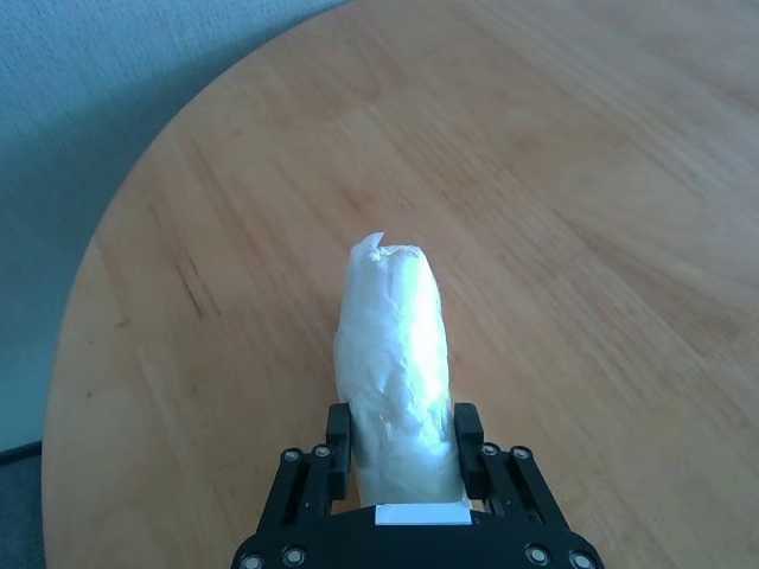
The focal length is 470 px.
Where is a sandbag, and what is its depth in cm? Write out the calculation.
Location: (394, 360)
Endpoints: (336, 377), (447, 363)
Apparent size = sqrt((447 - 336)^2 + (377 - 363)^2) = 112 px
True size ≈ 4.1 cm
Depth = focal length * true size / apparent size = 470 * 4.1 / 112 = 17.2 cm
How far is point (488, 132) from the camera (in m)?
0.293
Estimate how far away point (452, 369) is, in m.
0.217
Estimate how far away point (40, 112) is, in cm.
38.4
